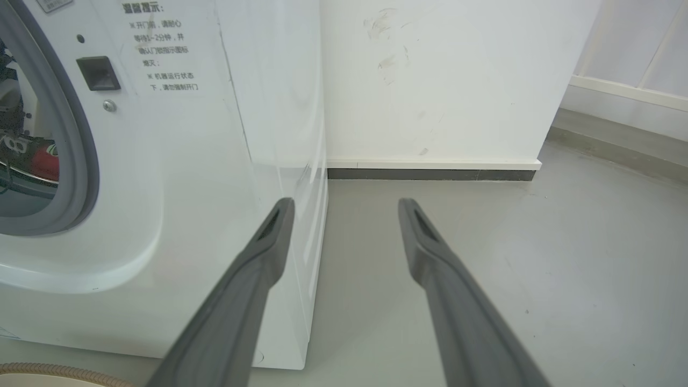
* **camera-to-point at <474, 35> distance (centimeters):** 65.5
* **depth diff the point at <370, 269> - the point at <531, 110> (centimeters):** -13.7
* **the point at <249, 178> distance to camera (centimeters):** 20.0
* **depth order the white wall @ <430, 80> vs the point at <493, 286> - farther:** white wall @ <430, 80>
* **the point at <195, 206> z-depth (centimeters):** 21.6
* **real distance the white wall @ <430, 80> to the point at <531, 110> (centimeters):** 32.0
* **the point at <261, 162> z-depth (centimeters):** 20.8
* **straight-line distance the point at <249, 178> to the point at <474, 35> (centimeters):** 71.8
